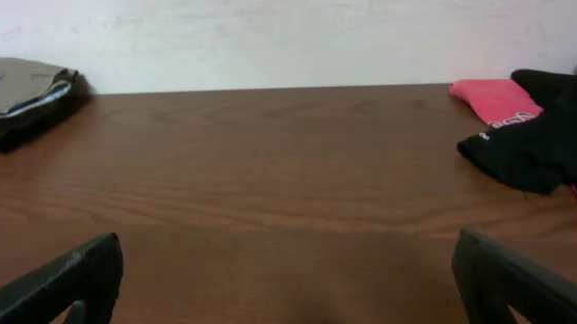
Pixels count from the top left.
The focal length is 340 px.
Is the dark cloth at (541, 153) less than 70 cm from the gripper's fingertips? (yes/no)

yes

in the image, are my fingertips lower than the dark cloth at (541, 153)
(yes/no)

yes

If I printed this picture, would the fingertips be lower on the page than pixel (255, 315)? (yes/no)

no

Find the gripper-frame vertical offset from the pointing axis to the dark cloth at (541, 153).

down: 9.1 cm

